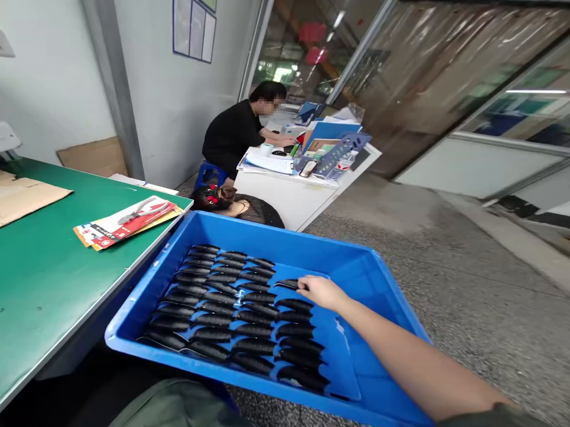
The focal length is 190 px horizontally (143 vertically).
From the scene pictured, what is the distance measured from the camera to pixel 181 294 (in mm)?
467

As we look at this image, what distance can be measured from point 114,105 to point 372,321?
130.9 cm

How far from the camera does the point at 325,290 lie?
1.689ft

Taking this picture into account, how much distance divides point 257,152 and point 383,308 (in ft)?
3.792

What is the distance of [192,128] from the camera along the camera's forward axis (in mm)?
1686

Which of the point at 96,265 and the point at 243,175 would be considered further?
the point at 243,175

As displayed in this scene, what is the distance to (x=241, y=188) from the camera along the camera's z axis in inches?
46.03

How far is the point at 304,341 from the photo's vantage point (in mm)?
528

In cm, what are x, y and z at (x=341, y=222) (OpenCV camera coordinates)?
(56.2, 13.2, 248.1)

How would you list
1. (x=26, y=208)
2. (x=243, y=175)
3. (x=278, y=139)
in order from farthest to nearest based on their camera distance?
(x=278, y=139) → (x=243, y=175) → (x=26, y=208)

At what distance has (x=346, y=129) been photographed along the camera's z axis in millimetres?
1203

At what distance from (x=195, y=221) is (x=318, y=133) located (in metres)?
0.980

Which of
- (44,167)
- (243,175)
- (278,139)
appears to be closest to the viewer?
(44,167)

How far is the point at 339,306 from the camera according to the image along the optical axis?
1.560 ft

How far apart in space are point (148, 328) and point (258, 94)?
5.961 ft

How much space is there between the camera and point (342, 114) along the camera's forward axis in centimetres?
126.9

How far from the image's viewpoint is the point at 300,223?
140.1 cm

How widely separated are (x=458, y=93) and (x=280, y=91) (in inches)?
112.13

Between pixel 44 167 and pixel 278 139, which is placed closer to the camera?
pixel 44 167

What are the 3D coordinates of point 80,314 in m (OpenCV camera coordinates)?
(-0.279, 0.194, 0.183)

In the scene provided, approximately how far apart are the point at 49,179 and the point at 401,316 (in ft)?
3.194

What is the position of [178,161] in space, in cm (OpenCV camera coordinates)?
(-105.6, -71.9, 167.8)
